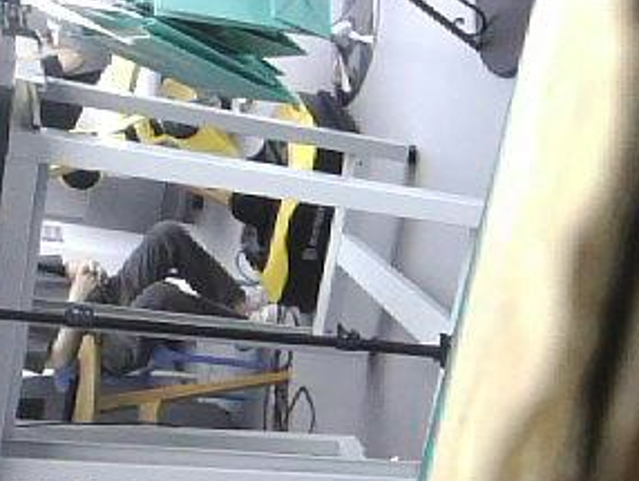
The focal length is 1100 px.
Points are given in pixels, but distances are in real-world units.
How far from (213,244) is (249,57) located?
5.522 feet

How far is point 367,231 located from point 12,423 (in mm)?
1258

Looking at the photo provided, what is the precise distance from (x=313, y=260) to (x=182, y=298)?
0.619m

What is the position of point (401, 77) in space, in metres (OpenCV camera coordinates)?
(0.220, -0.439, 2.985)

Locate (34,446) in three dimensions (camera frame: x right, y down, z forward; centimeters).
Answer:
(-49.5, 36.2, 198.7)

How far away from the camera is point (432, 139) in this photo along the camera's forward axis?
2.729 m

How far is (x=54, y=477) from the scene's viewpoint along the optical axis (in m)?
1.893

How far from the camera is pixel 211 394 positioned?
3.514m

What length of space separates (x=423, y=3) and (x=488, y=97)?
249 mm

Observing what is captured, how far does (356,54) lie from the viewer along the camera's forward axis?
3313 mm

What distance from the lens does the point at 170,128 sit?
322.4 centimetres

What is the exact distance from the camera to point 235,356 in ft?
11.797

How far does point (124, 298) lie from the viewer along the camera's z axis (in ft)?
11.804

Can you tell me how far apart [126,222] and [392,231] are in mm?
1329

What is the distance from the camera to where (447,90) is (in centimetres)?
267.8

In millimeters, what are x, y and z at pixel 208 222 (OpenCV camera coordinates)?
(-361, -57, 3701)

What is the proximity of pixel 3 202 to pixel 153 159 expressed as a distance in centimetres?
23.1

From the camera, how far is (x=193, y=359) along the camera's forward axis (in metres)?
3.571
